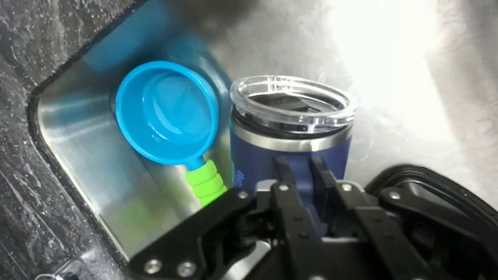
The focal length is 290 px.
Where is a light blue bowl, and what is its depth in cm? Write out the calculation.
Pixel: (166, 103)
Edges: (116, 96), (217, 129)
Size in the image = √((217 - 116)² + (129 - 96)²) = 106 px
Physical size ≈ 11.9 cm
Distance = focal length · physical size / size in the image = 290 · 11.9 / 106 = 32.6 cm
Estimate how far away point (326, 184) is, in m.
0.14
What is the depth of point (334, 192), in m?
0.13
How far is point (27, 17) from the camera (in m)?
0.21
